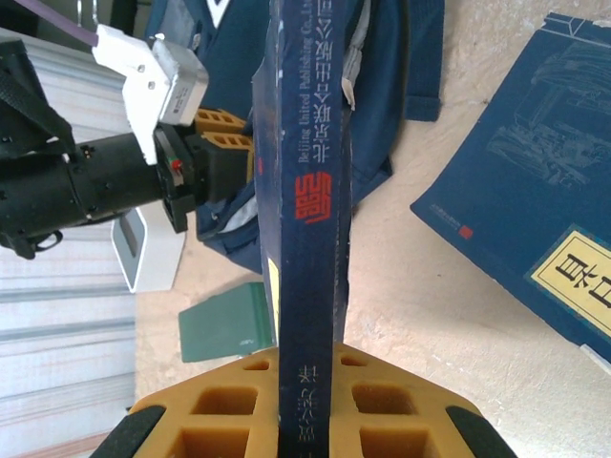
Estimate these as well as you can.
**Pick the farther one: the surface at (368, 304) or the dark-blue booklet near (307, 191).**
The surface at (368, 304)

